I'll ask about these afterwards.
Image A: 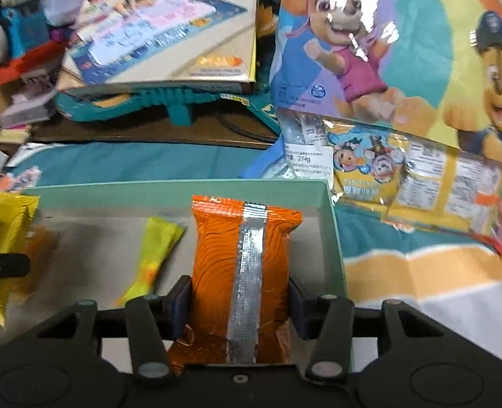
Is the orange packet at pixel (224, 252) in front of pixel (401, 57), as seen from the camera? Yep.
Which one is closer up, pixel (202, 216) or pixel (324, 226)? It looks like pixel (202, 216) is nearer.
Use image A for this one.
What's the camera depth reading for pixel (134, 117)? Around 47 centimetres.
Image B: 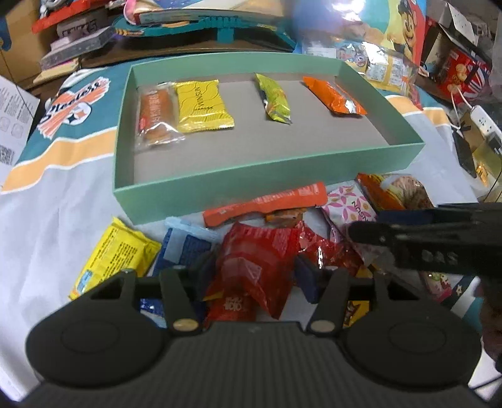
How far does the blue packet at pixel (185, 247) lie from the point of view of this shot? Roughly 18 centimetres.
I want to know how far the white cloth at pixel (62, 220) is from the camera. 19 centimetres or so.
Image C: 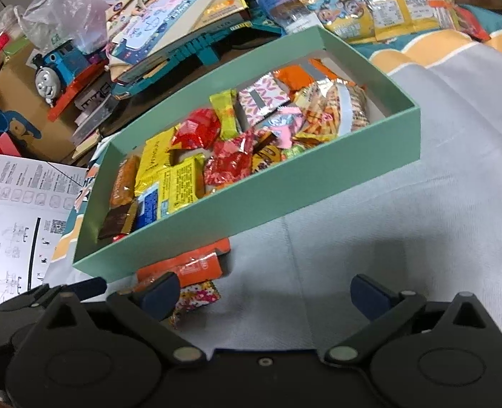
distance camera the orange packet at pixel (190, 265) Somewhere near 22 centimetres.
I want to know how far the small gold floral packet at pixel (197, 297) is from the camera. 22 centimetres.
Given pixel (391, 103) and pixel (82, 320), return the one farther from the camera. Pixel (391, 103).
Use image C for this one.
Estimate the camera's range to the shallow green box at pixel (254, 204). Depth: 22 centimetres.
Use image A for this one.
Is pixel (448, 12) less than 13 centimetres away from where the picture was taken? Nope.
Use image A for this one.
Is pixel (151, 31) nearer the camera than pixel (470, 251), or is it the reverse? Pretty sure it's pixel (470, 251).
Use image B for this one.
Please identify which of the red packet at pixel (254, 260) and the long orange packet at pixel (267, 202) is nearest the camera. The red packet is the nearer one.
